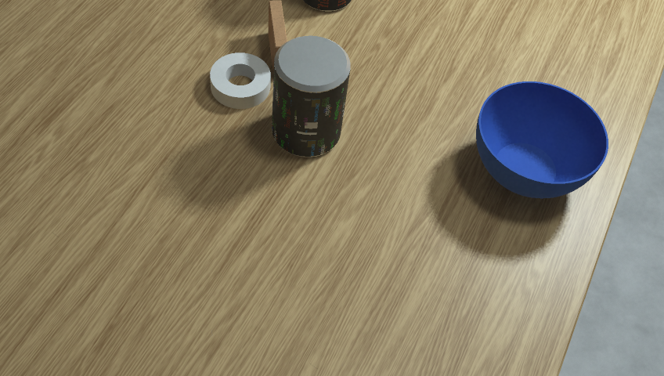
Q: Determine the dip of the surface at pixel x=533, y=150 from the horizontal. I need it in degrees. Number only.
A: 2
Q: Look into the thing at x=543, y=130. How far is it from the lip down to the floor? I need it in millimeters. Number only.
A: 63
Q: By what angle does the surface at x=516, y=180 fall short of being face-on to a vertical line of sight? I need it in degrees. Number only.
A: 84
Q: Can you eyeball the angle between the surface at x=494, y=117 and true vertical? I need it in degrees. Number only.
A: 26
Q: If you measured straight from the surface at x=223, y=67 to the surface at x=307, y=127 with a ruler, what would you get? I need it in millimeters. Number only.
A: 144
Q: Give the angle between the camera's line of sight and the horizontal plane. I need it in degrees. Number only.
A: 55
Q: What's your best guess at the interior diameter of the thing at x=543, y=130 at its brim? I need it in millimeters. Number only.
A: 127
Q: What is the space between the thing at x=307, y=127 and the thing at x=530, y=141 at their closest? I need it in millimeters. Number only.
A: 135
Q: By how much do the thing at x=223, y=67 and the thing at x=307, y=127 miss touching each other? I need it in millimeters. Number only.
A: 25
